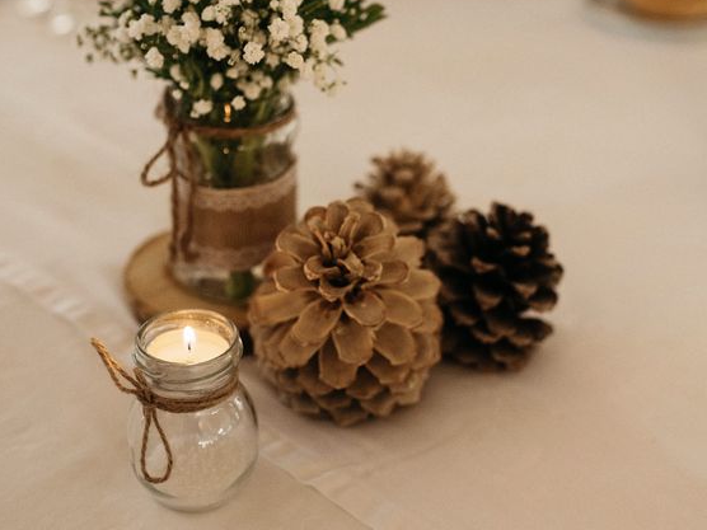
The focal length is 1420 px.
For the small glass candle jar located at (193, 409) versus the glass jar vase located at (232, 192), closer to the camera is the small glass candle jar.
For the surface at (155, 215) versus the white flower bouquet located at (230, 94), closer to the camera is the white flower bouquet located at (230, 94).
Judging by eye, the pine cone located at (346, 314) is 0.701 meters from the camera.
Along the camera's viewing axis, the surface at (248, 193) is 0.757 meters out.
From where the picture was taken, the surface at (341, 211) is about 0.708 meters away.
The depth at the surface at (415, 407) is 0.733 meters.
